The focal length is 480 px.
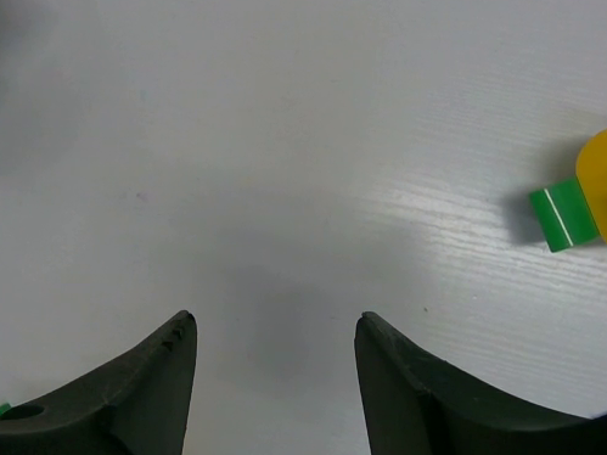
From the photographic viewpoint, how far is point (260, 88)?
1.006 feet

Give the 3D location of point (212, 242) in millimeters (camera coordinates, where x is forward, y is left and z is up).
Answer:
(311, 60, -10)

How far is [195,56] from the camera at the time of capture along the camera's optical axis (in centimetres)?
31.5

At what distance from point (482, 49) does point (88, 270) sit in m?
0.290

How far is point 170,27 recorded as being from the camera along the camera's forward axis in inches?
12.54

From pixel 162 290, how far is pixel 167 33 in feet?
0.563

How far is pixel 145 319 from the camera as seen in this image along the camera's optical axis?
1.045 ft

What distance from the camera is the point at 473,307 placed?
11.06 inches

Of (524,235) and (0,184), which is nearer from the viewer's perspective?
(524,235)

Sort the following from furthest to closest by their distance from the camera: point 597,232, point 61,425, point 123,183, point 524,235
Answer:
point 123,183, point 524,235, point 597,232, point 61,425

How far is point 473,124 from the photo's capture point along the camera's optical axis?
283mm

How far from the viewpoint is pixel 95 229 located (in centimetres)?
32.6

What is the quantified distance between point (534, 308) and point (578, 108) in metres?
0.114

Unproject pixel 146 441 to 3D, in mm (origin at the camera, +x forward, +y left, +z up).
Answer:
(91, 31, -42)

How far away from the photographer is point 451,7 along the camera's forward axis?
0.940 feet

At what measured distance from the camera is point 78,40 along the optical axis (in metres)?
0.331

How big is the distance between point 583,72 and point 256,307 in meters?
0.232

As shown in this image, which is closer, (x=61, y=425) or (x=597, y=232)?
(x=61, y=425)

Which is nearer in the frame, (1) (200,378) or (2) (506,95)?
(2) (506,95)

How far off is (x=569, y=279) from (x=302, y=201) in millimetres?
159

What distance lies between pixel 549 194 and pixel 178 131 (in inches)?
8.75

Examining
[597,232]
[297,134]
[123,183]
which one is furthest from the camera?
[123,183]

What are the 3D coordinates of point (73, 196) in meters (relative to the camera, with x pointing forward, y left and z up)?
(0.330, 0.162, 0.022)
